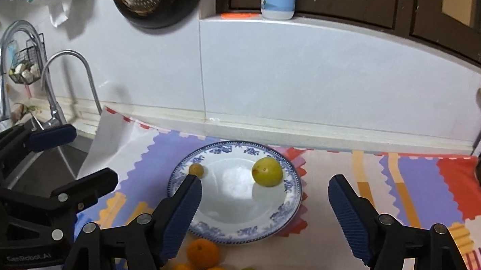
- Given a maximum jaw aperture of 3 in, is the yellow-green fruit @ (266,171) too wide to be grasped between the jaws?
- No.
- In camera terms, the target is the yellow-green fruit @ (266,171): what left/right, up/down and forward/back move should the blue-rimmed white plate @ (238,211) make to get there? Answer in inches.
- Right by 1.7 in, up by 2.3 in and forward by 0.9 in.
